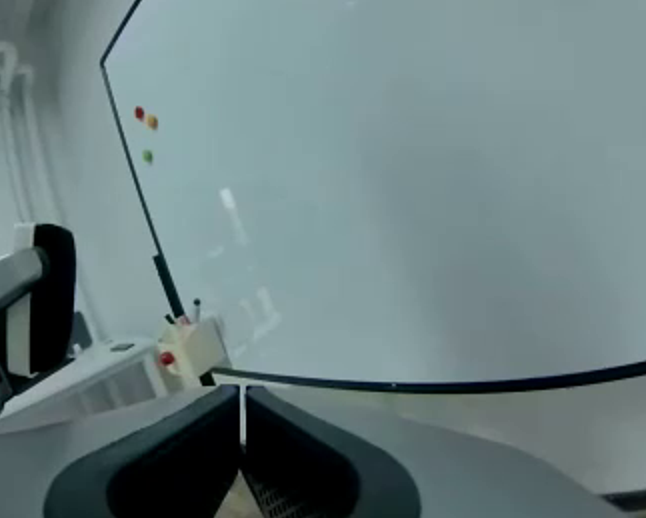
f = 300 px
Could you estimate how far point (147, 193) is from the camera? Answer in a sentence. In this image, the depth of point (147, 193) is roughly 623 mm.
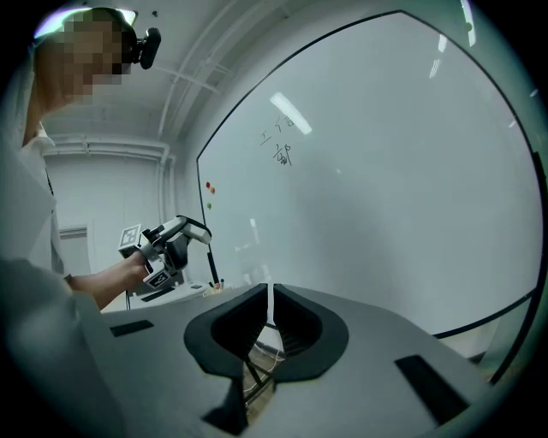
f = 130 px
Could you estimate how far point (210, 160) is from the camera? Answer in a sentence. In this image, the depth of point (210, 160) is roughly 586 mm.
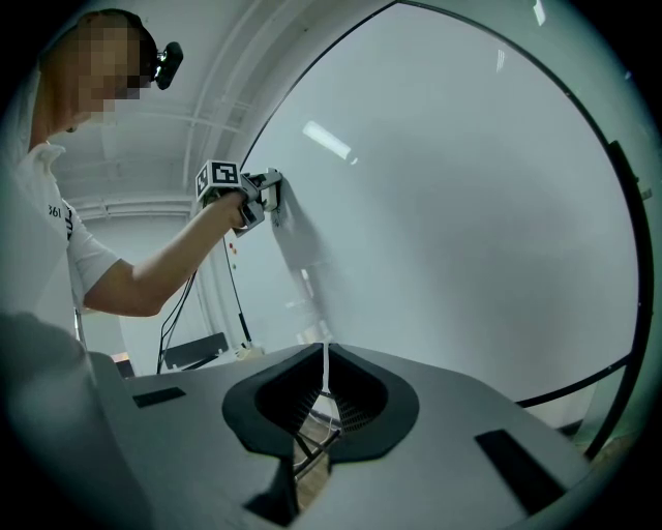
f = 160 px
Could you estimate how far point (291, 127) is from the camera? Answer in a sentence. In this image, the depth of point (291, 127) is roughly 338 mm.
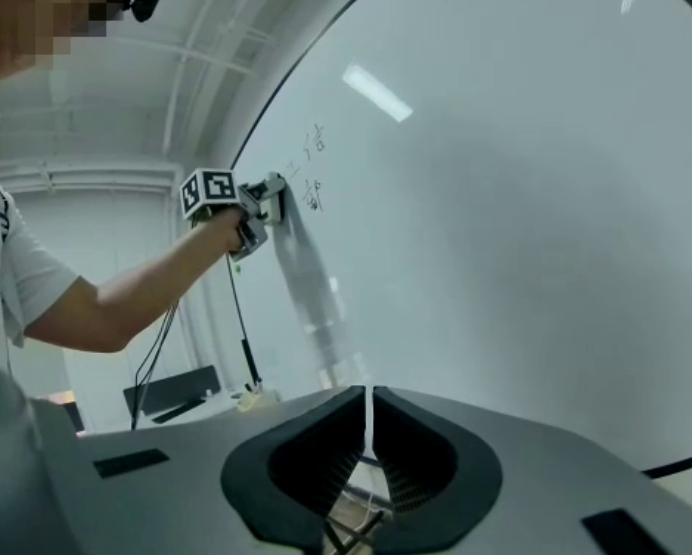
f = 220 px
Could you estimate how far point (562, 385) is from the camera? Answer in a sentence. In this image, the depth of point (562, 385) is roughly 155 mm.
